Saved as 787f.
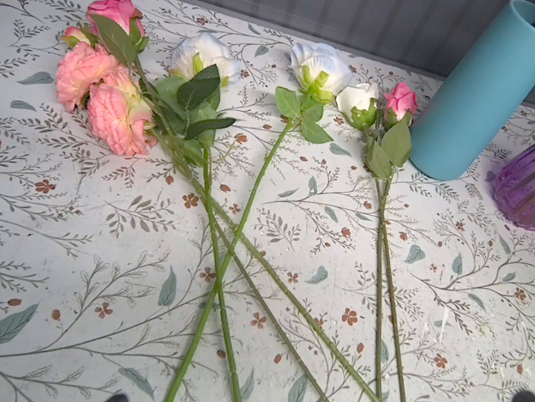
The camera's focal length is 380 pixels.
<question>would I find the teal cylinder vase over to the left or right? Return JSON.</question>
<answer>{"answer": "right"}</answer>
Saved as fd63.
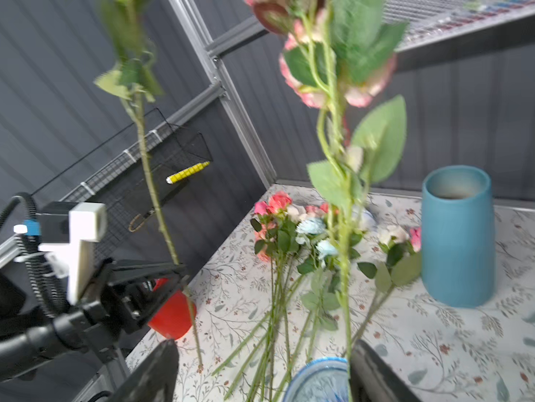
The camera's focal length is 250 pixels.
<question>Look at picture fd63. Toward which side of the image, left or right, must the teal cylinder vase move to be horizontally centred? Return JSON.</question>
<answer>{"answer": "left"}</answer>
